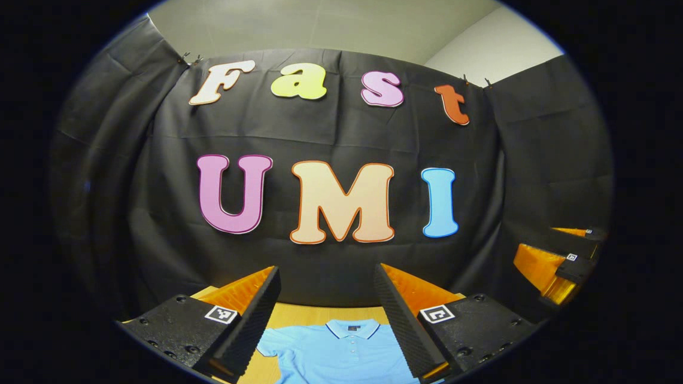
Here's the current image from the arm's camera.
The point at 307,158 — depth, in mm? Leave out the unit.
620
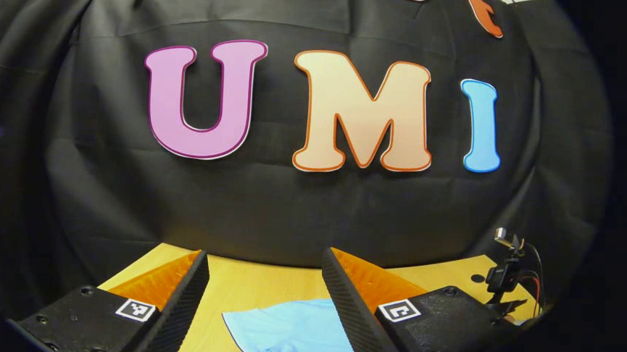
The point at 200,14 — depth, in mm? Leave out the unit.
413
